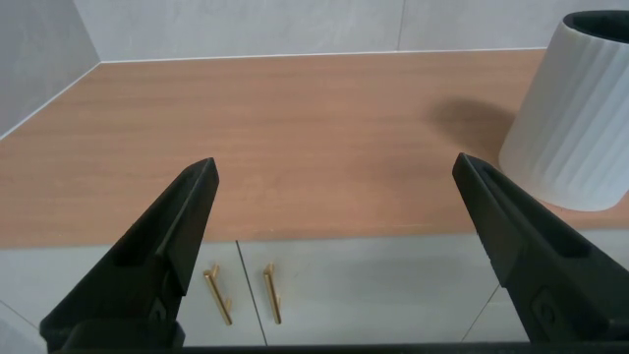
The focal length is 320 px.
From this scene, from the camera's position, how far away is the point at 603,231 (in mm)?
439

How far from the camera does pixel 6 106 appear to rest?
583 mm

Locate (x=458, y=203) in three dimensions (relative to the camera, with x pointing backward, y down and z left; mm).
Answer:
(-413, 28, -186)

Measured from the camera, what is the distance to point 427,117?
1.950 ft

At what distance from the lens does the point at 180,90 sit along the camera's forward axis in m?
0.70

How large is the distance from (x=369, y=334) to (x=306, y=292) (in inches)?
8.75

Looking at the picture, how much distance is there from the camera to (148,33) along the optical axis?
31.72 inches

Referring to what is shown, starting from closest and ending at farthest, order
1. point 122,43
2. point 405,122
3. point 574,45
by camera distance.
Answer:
point 574,45
point 405,122
point 122,43

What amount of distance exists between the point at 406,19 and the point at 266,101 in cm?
45.3

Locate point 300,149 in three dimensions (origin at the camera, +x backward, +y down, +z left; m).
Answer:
(-0.512, -0.050, 0.022)

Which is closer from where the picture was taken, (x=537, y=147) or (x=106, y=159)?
(x=537, y=147)

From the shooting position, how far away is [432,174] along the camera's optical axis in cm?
46.2

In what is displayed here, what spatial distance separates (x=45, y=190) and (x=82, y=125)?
188 millimetres

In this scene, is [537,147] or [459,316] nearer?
[537,147]

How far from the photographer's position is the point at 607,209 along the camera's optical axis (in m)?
0.41

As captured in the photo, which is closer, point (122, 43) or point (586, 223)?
point (586, 223)

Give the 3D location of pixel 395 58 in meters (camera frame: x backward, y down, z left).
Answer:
(-0.847, -0.326, -0.215)

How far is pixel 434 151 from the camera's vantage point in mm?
507

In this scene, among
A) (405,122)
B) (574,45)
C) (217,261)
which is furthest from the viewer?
(405,122)

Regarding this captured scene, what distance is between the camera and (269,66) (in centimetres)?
80.7

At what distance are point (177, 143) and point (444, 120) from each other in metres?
0.47

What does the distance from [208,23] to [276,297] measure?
68.9cm

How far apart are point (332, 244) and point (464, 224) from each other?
0.541 ft
